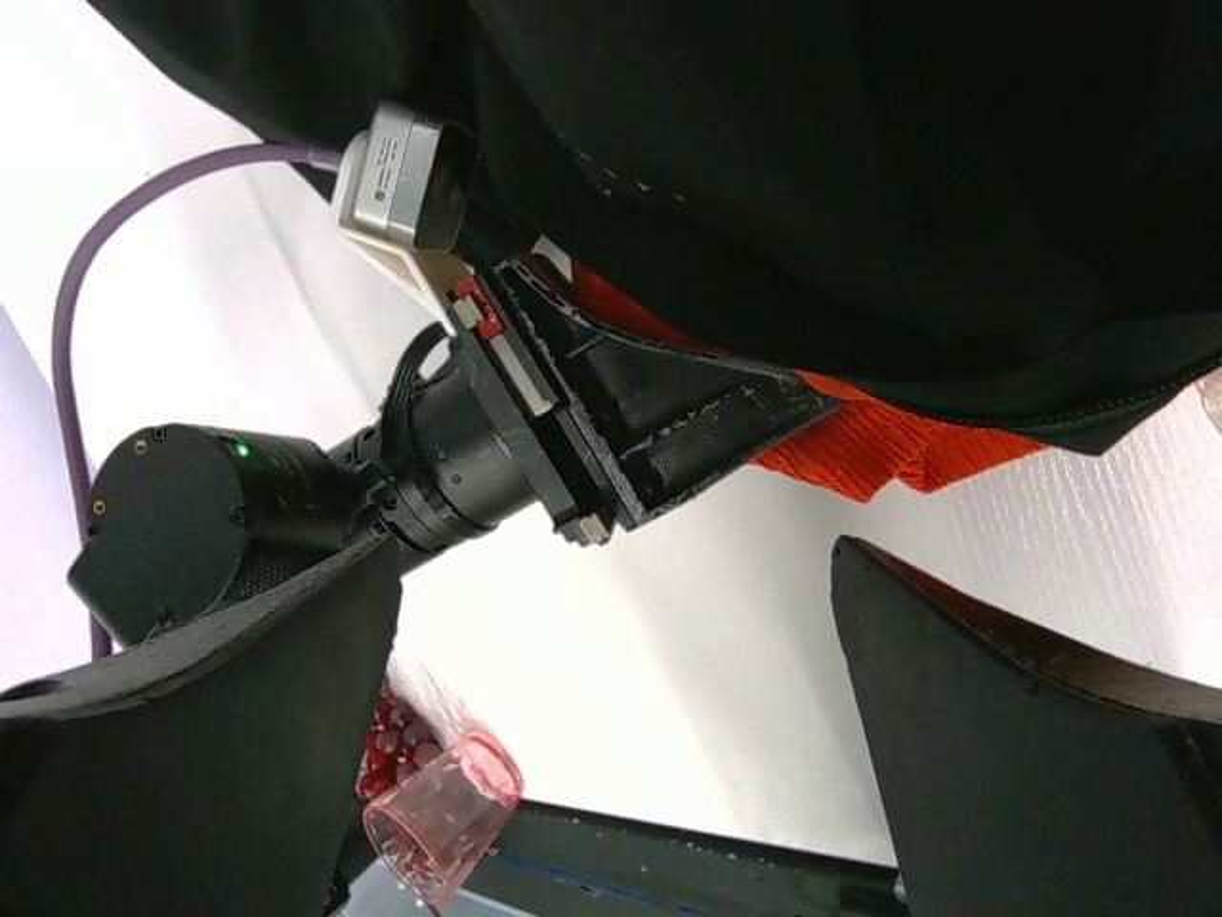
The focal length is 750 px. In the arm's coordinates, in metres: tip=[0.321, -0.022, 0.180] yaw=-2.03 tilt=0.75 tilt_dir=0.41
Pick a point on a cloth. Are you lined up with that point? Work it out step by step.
Cloth: pixel (860, 457)
Where the gripper would land if it went straight down: (881, 351)
Gap right in the picture ≈ 0.009 m (measured parallel to the ground, though from here the point appears left of the landing spot)
Gap up in the picture ≈ -0.025 m
Picture right, in the arm's axes = (cos(yaw), sin(yaw)) = (cos(-2.03), sin(-2.03)) = (-0.443, -0.896)
Picture up, in the arm's axes = (-sin(yaw), cos(yaw)) = (0.896, -0.443)
Move = gap right × picture right + gap up × picture up = 0.009 × (-0.443, -0.896) + (-0.025) × (0.896, -0.443) = (-0.026, 0.003) m
Target = tip + move = (0.321, -0.022) + (-0.026, 0.003) = (0.295, -0.019) m
Distance to move = √((-0.026)² + 0.003²) = 0.026 m
Lined up (within 0.02 m)? 0.026 ≥ 0.02, so no
